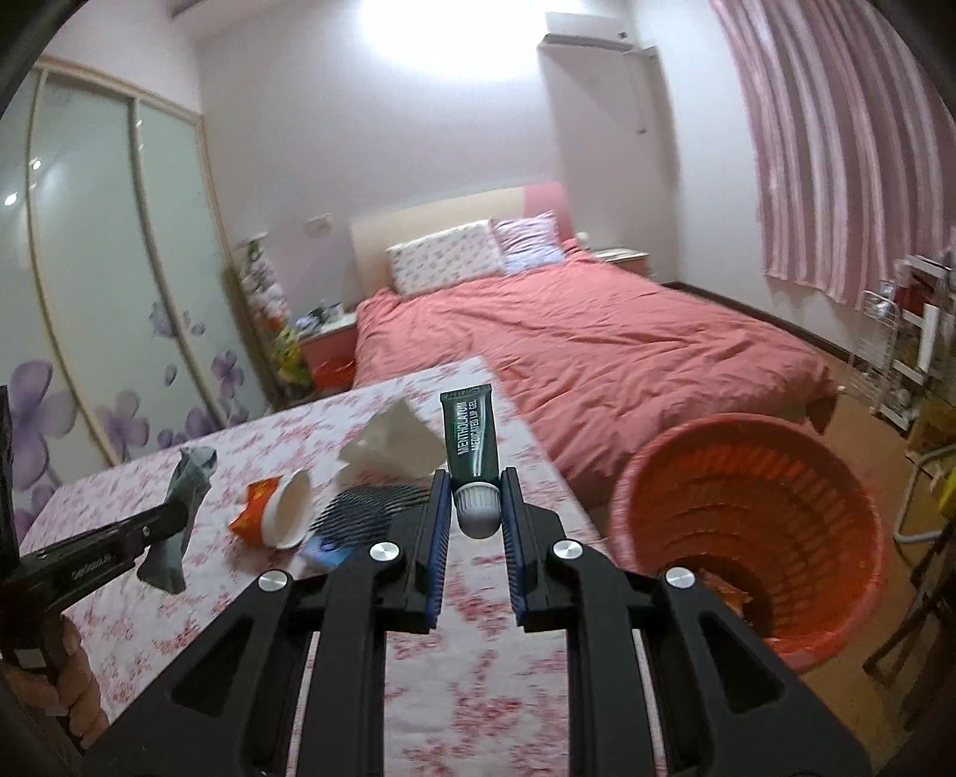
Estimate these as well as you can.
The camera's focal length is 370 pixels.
Is the dark green gel tube at x=469, y=438's width under 4 centimeters? Return a boolean. true
Of the two, the orange basket at x=741, y=497 and the dark green gel tube at x=469, y=438, which is closest to the camera? Tell me briefly. Should be the dark green gel tube.
Could you tell me how far apart the dark green gel tube at x=469, y=438 and the orange basket at x=741, y=497 really are? Give it in cm. Answer in a sentence. It comes to 36.9 centimeters.
